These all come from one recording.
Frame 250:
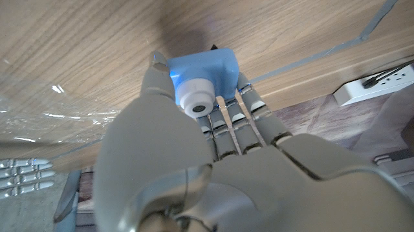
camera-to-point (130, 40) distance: 166 mm
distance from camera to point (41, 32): 140 mm
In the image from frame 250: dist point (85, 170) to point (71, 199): 145 mm
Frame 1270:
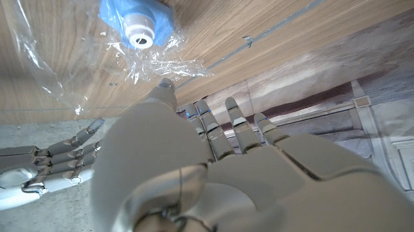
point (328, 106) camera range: 432 mm
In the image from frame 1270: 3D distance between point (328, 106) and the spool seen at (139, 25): 524 mm
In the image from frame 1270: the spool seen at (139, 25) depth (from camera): 168 mm
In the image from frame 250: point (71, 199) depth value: 781 mm
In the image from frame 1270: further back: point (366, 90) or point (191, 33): Point (366, 90)
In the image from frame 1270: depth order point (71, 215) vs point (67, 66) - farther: Point (71, 215)
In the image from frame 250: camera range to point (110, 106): 286 mm
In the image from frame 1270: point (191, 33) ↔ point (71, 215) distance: 879 mm
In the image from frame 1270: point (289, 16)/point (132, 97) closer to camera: Point (289, 16)
